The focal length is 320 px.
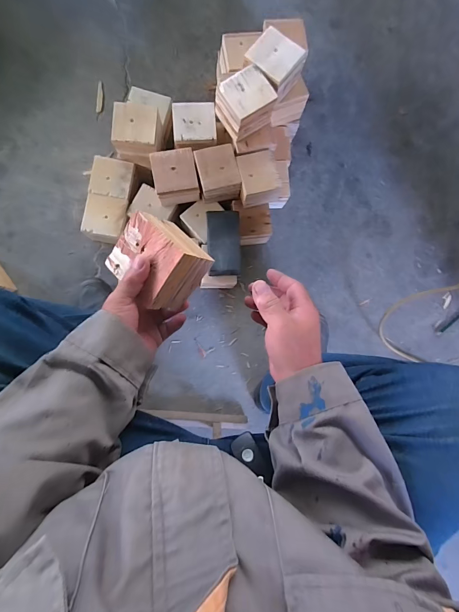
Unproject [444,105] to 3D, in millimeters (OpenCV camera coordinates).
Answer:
(610, -568, 899)

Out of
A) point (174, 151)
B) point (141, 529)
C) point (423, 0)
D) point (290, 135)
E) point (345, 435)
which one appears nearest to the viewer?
point (141, 529)

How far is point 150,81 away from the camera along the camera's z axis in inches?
32.64

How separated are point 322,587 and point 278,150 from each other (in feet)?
2.625

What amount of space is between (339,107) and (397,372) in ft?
2.578

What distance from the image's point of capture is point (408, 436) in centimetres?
35.7

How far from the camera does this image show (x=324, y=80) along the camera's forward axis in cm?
86.4

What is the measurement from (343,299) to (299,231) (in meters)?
0.213

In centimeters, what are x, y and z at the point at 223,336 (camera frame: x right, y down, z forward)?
(-1.5, 7.8, 81.1)

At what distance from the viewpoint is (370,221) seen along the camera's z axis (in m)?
0.856

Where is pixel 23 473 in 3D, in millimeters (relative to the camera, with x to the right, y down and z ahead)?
(-172, 140, 265)

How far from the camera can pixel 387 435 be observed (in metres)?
0.368

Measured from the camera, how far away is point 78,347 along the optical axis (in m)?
0.341

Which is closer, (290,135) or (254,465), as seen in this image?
(254,465)

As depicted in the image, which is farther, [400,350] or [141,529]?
[400,350]

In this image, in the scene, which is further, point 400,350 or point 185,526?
point 400,350

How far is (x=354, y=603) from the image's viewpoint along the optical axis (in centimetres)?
18.7

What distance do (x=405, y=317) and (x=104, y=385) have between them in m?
0.774

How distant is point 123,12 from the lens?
880 millimetres

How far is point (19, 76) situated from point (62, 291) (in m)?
0.588

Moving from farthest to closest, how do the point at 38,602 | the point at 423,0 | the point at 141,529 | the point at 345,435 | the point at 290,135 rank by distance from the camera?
1. the point at 423,0
2. the point at 290,135
3. the point at 345,435
4. the point at 141,529
5. the point at 38,602

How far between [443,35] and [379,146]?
424 millimetres

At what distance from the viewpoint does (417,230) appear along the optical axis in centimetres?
85.9
